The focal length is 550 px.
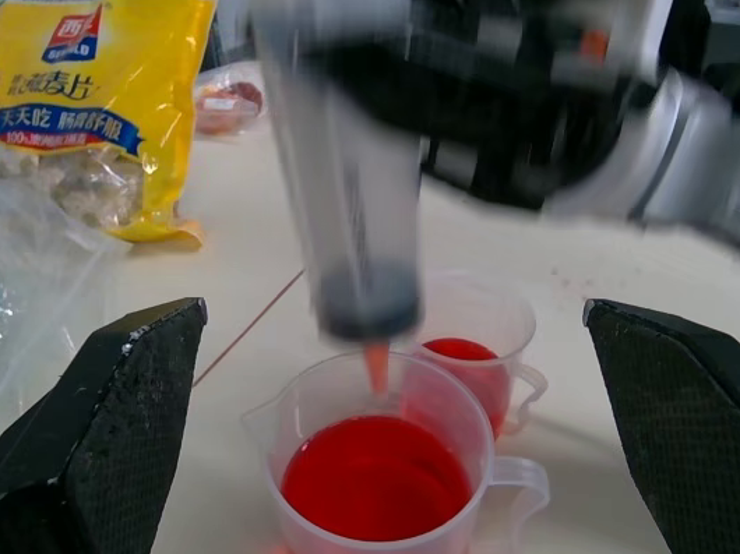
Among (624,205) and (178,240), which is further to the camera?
(178,240)

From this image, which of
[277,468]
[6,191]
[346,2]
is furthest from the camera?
[6,191]

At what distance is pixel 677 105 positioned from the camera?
19.3 cm

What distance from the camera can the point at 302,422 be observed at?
0.253m

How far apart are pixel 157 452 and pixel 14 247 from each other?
0.392 meters

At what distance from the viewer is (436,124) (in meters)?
0.144

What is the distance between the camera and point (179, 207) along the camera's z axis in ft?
1.759

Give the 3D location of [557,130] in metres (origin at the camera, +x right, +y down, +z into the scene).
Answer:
(0.053, -0.042, 0.159)

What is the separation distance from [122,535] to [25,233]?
40.6 centimetres

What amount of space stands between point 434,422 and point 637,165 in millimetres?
138

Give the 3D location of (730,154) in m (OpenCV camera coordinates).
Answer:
(0.132, -0.045, 0.207)

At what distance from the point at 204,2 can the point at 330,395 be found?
1.285ft

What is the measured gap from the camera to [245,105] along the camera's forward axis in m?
0.660

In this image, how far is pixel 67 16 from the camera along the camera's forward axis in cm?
48.4

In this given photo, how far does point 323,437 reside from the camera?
0.858 ft

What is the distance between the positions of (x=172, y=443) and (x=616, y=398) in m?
0.071

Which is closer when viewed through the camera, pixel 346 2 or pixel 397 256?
pixel 346 2

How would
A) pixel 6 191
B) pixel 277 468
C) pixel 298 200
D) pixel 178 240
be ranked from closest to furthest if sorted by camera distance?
pixel 298 200 < pixel 277 468 < pixel 6 191 < pixel 178 240

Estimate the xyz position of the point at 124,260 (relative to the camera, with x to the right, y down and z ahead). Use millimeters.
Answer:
(-213, -15, 468)

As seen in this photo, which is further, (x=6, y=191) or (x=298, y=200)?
(x=6, y=191)

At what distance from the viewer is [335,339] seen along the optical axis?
19.5 cm

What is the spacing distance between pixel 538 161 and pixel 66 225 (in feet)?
1.163

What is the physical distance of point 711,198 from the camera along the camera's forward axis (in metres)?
0.212
